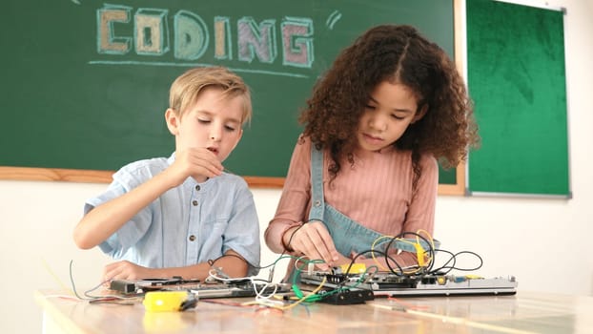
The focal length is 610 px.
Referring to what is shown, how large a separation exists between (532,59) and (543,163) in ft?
1.97

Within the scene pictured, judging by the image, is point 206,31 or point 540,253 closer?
point 206,31

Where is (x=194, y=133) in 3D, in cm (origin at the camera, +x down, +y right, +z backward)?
(-9, -26, -154)

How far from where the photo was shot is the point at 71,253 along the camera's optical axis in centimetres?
243

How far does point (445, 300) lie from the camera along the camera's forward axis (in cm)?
110

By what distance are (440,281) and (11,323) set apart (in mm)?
1846

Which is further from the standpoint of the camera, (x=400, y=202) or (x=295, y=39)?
(x=295, y=39)

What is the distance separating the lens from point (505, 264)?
3.35m

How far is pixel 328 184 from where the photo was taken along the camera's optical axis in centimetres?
162

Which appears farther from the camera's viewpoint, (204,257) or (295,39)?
(295,39)

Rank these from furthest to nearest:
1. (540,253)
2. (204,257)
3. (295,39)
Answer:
(540,253) → (295,39) → (204,257)

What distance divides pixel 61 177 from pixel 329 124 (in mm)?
1308

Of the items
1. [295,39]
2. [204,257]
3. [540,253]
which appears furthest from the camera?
[540,253]

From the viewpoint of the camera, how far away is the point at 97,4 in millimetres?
2514

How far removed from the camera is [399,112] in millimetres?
1555

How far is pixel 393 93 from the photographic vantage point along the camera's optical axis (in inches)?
60.5

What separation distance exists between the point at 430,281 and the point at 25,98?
6.13 ft

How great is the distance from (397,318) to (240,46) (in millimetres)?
2105

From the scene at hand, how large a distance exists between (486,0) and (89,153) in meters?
2.28

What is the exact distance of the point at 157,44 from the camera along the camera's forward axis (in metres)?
2.61

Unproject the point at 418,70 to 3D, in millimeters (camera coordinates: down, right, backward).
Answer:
(-249, 313, -1560)

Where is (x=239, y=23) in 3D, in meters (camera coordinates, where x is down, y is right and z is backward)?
(-0.65, -0.26, -2.76)

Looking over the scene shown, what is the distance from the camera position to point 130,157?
252 centimetres
